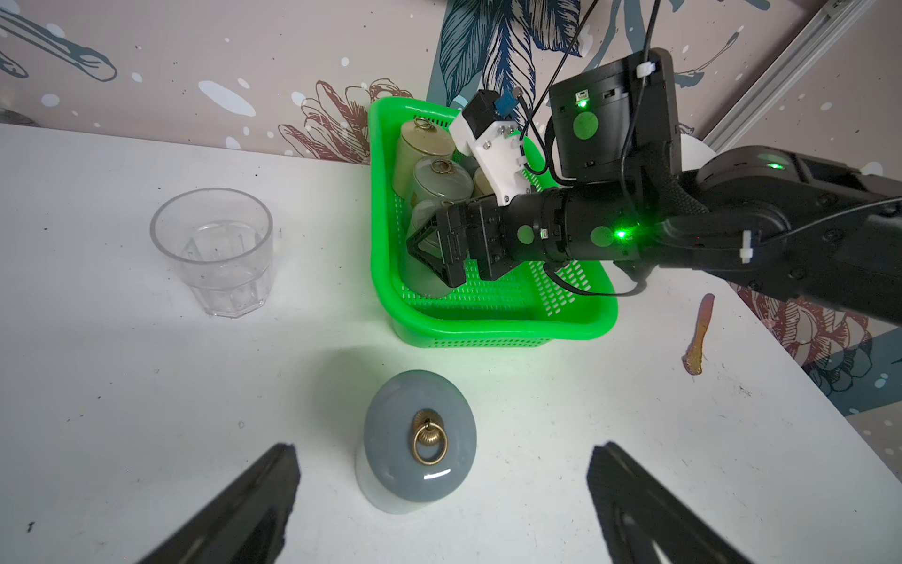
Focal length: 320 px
range to the grey canister near (418,447) from gripper tips: 4.6 in
end effector tip to the bright green perforated plastic basket near (518,310) distance: 13.4 in
